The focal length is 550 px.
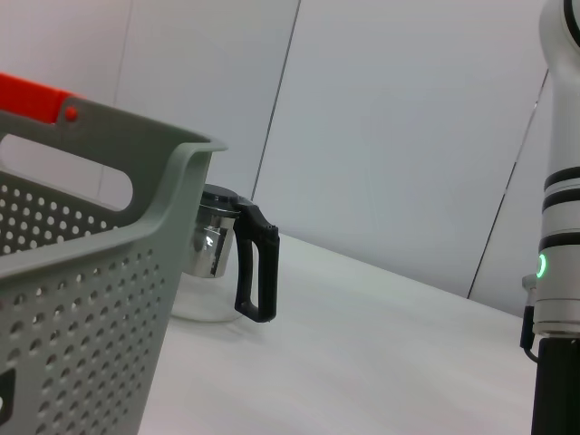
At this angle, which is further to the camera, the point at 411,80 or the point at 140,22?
the point at 411,80

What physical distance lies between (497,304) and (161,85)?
58.3 cm

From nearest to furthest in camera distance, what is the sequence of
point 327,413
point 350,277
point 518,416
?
point 327,413 → point 518,416 → point 350,277

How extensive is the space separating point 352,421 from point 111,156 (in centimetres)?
26.6

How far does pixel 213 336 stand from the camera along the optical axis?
1.650 feet

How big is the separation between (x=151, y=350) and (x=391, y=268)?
0.64m

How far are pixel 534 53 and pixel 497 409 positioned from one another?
506mm

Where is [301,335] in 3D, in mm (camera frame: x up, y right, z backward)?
(-115, 17, -553)

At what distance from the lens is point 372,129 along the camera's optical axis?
857 millimetres

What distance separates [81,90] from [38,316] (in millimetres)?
381

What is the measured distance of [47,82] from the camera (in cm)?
49.2

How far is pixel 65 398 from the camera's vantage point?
0.23 metres

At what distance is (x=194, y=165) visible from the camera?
0.26 m

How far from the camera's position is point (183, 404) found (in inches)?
15.45

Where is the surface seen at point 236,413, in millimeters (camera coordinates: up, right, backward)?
(-138, -34, -398)

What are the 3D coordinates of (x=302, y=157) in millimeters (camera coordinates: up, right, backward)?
(105, 29, -899)

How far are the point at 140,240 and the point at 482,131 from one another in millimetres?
680

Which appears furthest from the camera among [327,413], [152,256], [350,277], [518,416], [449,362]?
[350,277]

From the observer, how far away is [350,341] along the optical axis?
1.875 ft

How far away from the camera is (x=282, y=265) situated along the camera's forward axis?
2.511 feet

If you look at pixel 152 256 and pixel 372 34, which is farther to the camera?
pixel 372 34

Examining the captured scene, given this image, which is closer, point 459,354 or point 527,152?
point 459,354

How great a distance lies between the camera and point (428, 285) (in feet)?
2.79
